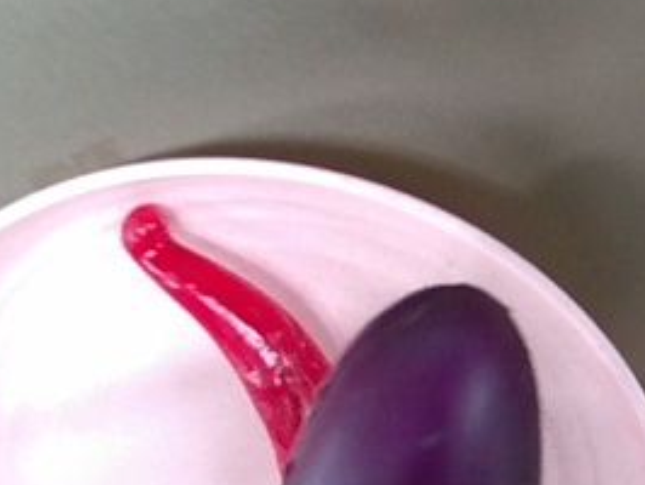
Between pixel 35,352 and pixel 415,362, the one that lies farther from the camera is pixel 35,352.
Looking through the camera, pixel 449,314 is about 14.0 cm away.
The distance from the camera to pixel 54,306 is 22.1 cm.
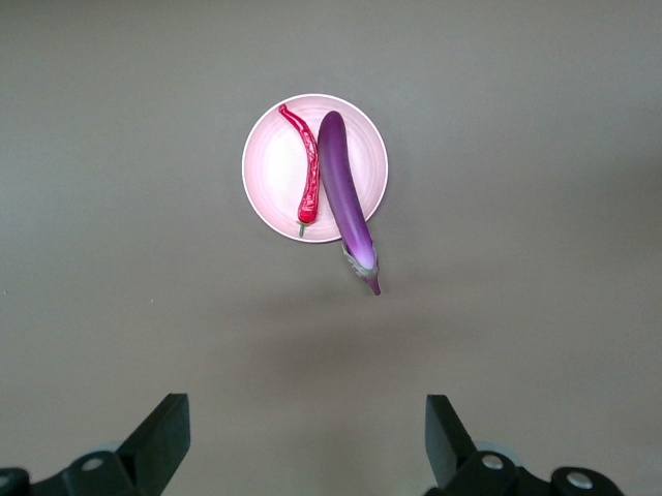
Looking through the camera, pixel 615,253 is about 57.2 cm away.
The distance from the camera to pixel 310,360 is 60.2 cm.
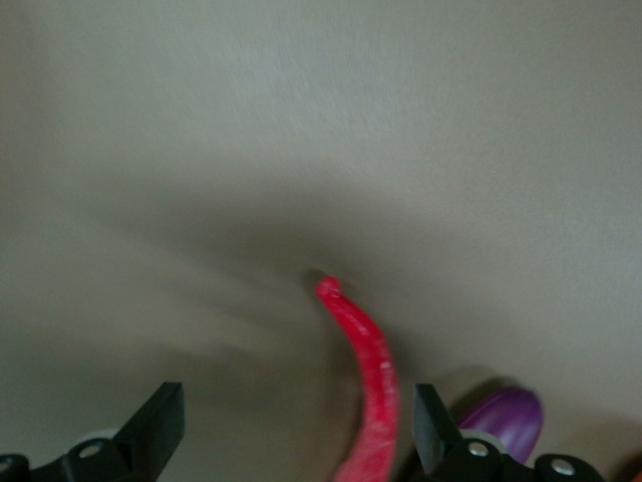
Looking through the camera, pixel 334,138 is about 18.5 cm away.
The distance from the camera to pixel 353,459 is 21.0 cm.
